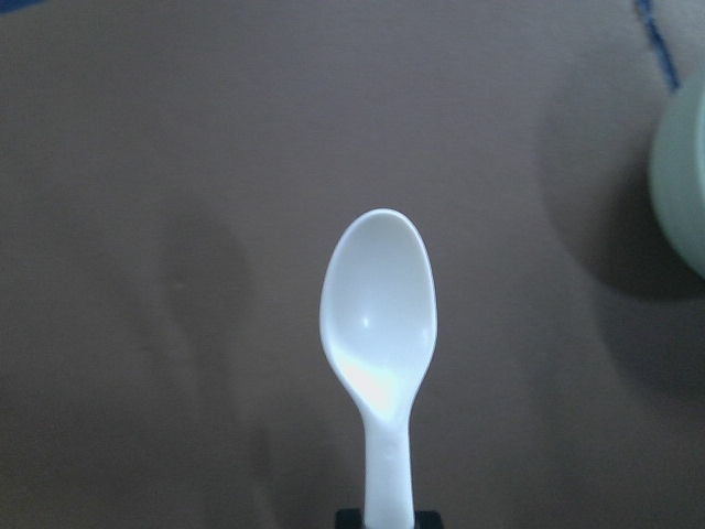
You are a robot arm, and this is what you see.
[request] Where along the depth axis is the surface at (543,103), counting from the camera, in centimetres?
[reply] 24.6 centimetres
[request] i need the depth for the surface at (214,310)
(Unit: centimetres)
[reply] 21.3 centimetres
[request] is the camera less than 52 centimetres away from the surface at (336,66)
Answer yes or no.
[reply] yes
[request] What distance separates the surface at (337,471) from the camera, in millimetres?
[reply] 218 millimetres
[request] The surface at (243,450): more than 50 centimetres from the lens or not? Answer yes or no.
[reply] no
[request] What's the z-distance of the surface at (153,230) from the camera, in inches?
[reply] 8.3 inches
